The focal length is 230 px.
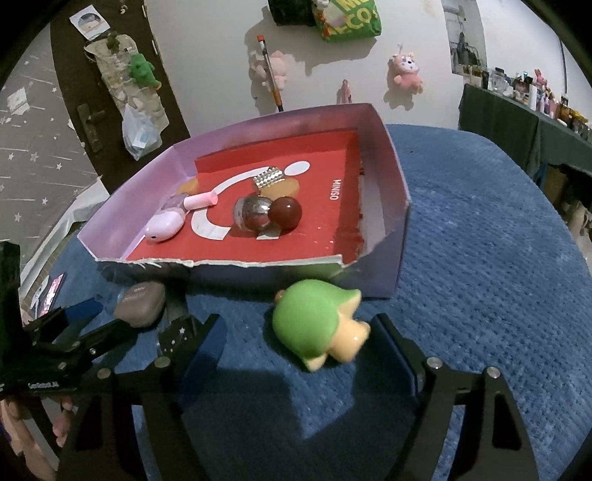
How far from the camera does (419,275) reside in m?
0.13

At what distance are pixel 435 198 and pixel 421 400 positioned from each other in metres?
0.19

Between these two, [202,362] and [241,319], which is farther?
[241,319]

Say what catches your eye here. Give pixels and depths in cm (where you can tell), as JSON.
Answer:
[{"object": "brown ball", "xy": [284, 213], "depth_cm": 17.3}, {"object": "green mushroom toy", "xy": [314, 322], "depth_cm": 9.5}, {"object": "taupe case", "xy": [140, 304], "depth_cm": 14.1}, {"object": "phone", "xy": [51, 292]}, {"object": "bottle", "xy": [178, 332], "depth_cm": 12.2}]

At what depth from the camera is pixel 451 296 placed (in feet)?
0.38

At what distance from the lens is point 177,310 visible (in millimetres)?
142

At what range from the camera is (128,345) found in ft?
0.47

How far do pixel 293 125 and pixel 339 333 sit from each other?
0.864 ft

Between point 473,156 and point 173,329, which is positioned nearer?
point 173,329

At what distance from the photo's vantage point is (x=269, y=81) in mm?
951

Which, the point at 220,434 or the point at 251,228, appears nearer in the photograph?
the point at 220,434

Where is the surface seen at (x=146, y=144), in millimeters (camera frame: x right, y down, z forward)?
(-716, -536, 812)

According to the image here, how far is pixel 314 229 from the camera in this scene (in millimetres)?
181

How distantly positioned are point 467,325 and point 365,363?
6.6 centimetres

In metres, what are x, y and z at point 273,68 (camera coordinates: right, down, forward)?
(-0.121, -0.996, 0.890)

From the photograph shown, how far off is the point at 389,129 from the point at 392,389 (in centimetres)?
38.7

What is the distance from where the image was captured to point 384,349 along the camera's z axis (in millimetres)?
90

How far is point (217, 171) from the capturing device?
322mm
